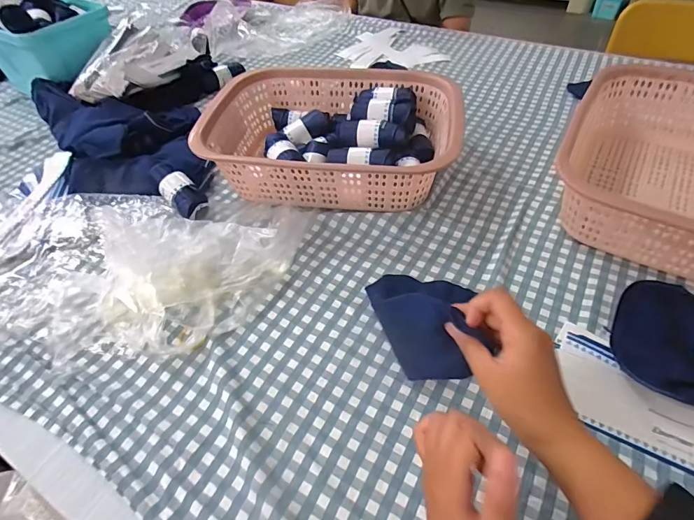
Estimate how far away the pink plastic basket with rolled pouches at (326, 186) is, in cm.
64.9
